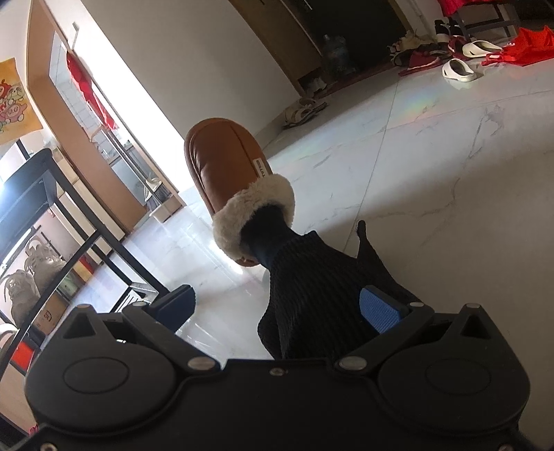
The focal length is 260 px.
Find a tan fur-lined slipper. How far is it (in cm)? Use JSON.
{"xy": [233, 177], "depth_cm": 35.9}
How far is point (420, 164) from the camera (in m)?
0.414
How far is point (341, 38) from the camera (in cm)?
189.2
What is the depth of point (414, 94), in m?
0.719
